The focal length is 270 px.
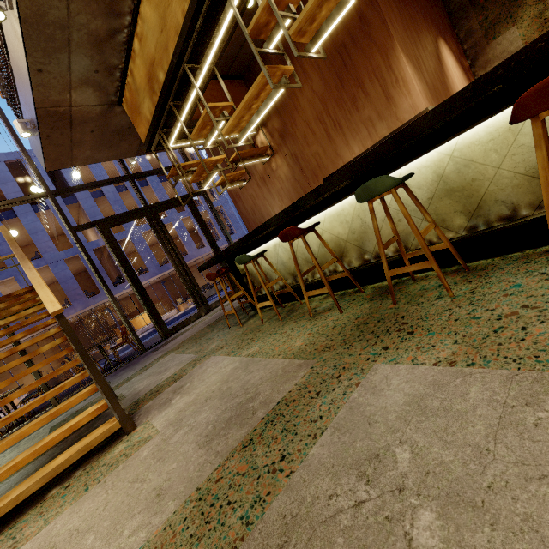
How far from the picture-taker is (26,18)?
3227 mm

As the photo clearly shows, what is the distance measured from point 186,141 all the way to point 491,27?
7126mm

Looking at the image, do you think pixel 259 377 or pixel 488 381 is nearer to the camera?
pixel 488 381

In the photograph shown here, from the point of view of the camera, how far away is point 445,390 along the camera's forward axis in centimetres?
120

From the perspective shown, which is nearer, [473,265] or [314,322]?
[473,265]

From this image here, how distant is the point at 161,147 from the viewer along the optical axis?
533 cm

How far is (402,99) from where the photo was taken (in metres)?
4.35

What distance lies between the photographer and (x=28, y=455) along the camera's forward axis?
2.30m

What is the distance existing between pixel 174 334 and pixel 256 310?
11.8 feet

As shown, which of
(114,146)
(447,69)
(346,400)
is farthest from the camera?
(114,146)

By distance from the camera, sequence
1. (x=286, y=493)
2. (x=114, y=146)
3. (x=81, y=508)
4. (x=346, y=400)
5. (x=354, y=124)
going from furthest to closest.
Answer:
(x=114, y=146)
(x=354, y=124)
(x=81, y=508)
(x=346, y=400)
(x=286, y=493)

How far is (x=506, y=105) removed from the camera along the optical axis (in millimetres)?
1794

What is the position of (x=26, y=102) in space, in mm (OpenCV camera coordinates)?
(-4135, -2864, 4570)

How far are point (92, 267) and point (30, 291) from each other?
6.75ft

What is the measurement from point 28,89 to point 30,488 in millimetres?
5215

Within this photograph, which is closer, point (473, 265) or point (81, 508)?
point (81, 508)

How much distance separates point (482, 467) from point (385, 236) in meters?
2.30

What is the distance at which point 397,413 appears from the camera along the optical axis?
1.22 meters

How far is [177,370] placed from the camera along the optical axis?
381cm

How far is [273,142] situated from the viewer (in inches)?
254

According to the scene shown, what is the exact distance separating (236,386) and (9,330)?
3712 millimetres

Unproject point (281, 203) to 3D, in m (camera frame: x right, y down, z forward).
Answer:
(0.19, -1.83, 7.09)

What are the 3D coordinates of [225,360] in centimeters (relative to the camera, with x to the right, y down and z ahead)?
(-57, 99, 315)
